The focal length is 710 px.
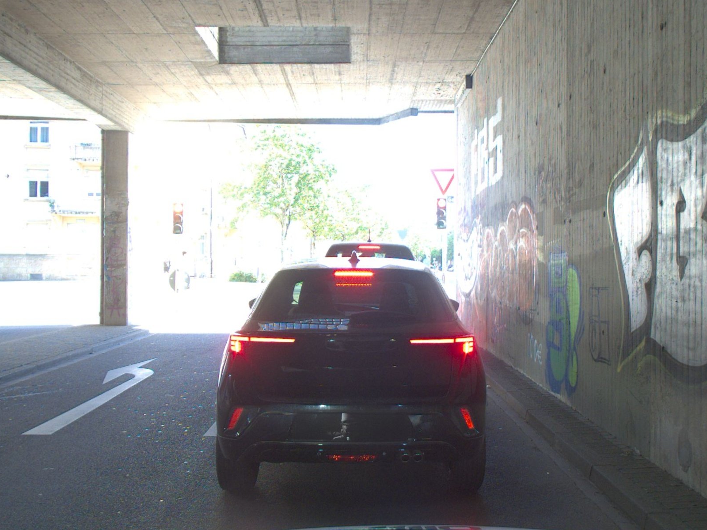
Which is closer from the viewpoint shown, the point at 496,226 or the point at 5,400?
the point at 5,400

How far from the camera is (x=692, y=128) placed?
4.65m

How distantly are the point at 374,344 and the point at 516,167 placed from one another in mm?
6215

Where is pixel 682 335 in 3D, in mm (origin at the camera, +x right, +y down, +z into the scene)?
(2257, 463, 4799)

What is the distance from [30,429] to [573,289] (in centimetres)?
531

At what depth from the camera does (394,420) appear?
4.12 meters

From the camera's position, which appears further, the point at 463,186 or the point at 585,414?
the point at 463,186

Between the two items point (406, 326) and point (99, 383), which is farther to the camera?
point (99, 383)

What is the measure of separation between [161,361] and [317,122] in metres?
8.38

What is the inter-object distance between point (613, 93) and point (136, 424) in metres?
5.21

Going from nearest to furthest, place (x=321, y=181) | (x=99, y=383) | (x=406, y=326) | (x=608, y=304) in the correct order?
1. (x=406, y=326)
2. (x=608, y=304)
3. (x=99, y=383)
4. (x=321, y=181)

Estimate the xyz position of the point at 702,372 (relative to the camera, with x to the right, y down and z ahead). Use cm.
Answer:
(224, 66, 449)

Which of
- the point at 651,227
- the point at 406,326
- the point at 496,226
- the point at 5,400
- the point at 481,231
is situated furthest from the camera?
the point at 481,231

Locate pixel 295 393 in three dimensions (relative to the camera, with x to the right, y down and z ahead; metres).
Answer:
(-0.34, 0.72, 4.22)

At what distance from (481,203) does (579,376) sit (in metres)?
6.06

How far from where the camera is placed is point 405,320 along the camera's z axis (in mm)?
4404

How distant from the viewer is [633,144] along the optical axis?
563cm

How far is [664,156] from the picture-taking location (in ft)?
16.6

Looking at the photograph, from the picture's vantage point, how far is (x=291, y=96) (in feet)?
49.7

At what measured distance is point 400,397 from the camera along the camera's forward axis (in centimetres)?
426

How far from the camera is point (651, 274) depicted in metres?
5.40

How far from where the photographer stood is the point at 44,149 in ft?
157

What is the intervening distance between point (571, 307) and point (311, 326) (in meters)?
3.90
